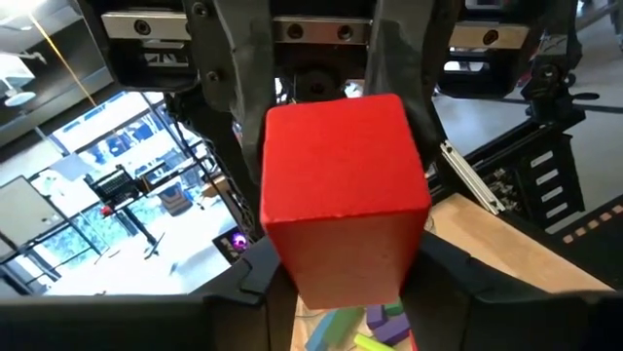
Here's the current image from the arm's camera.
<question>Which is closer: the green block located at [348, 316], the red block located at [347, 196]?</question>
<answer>The red block.</answer>
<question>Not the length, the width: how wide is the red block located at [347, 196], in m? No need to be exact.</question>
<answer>Roughly 0.03 m.</answer>
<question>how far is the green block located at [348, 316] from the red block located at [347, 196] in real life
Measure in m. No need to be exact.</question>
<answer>Roughly 0.45 m.</answer>
